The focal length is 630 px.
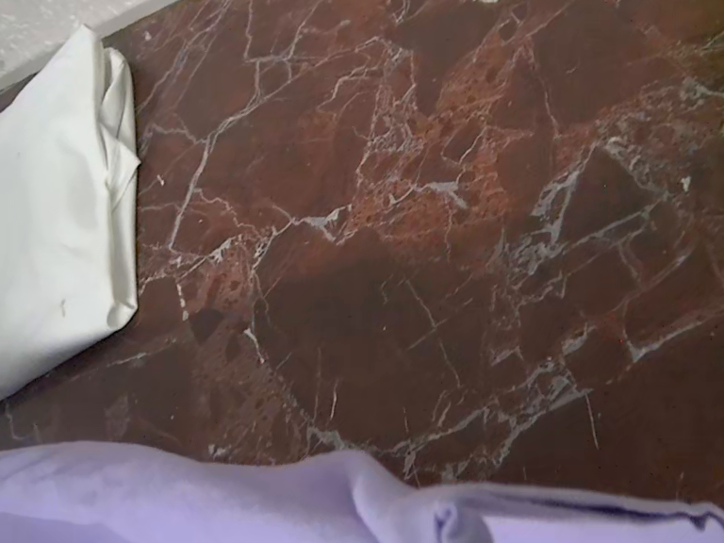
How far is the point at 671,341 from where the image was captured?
0.26 m

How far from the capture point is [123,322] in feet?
1.56

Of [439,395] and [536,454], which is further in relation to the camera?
[439,395]

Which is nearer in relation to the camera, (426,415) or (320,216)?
(426,415)

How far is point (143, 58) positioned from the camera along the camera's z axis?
0.56 meters

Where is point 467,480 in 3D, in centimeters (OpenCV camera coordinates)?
(5.1, 9.1, 29.8)

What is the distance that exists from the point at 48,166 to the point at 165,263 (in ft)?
0.45

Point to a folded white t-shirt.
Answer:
(10,249)

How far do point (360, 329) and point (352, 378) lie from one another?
2.5cm

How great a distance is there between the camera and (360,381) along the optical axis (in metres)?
0.35

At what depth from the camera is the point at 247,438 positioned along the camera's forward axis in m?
0.39

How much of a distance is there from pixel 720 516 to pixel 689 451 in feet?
0.08

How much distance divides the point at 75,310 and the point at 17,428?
11.3 cm

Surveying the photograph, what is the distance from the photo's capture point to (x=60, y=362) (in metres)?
0.51

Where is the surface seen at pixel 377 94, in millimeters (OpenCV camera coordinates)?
(12, -102, 392)

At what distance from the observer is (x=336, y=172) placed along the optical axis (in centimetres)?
39.6

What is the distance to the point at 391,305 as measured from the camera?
1.141 feet
